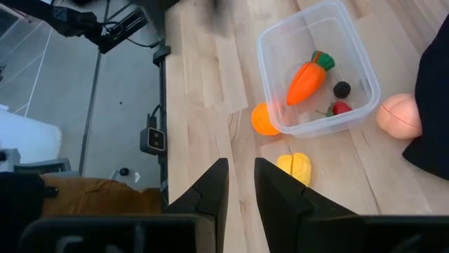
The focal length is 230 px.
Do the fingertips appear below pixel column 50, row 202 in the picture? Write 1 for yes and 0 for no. 0.
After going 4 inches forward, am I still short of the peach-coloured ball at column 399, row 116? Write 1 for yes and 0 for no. 1
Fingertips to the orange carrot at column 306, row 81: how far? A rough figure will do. About 11 inches from the orange carrot at column 306, row 81.
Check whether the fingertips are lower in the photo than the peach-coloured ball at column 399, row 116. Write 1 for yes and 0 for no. 1.
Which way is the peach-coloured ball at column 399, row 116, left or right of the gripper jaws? Hmm, right.
